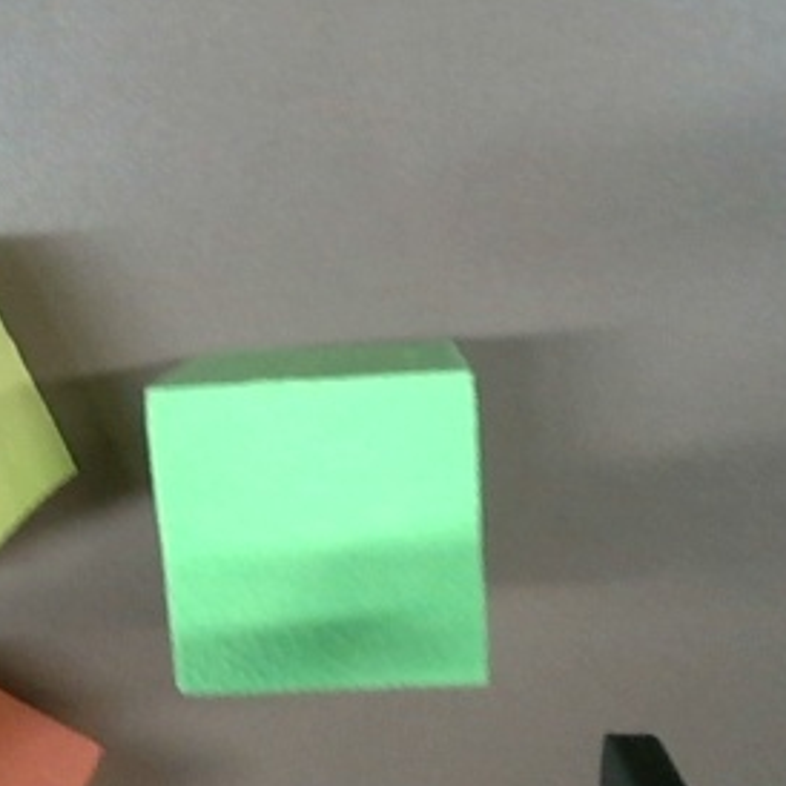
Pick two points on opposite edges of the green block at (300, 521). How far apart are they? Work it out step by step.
Real size ≈ 6.1 cm
Endpoints: (158, 527), (482, 514)
Size in the image = √((482 - 158)² + (527 - 514)²) = 324 px
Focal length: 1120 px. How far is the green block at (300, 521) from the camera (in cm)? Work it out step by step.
Depth = focal length × real size / size in the image = 1120 × 6.1 / 324 = 21.1 cm
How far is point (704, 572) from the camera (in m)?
0.267
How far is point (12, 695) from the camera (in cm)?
28.4
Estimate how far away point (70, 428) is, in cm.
27.0
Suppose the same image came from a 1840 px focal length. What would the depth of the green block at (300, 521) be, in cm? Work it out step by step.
Depth = focal length × real size / size in the image = 1840 × 6.1 / 324 = 34.6 cm
